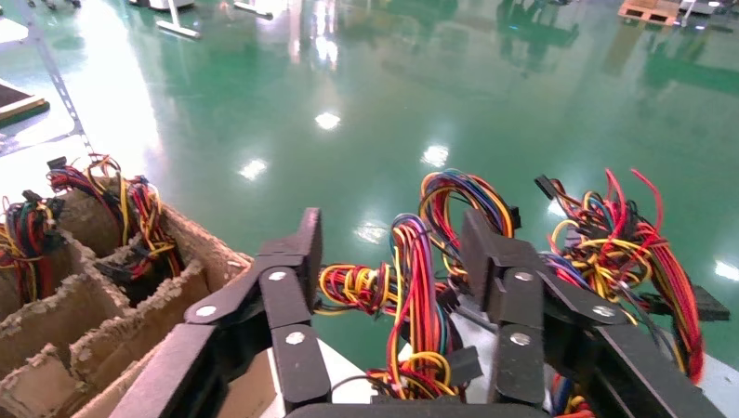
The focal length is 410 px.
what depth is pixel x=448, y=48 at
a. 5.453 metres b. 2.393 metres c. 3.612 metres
c.
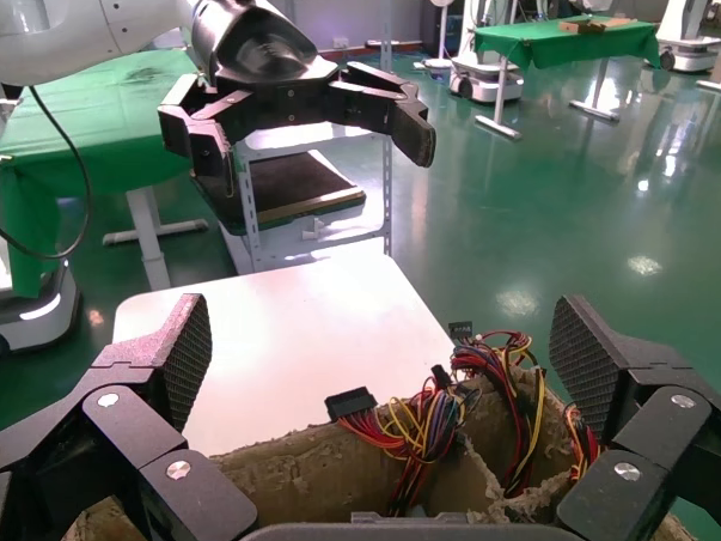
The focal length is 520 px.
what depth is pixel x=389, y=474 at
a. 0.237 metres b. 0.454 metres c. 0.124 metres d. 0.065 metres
b.
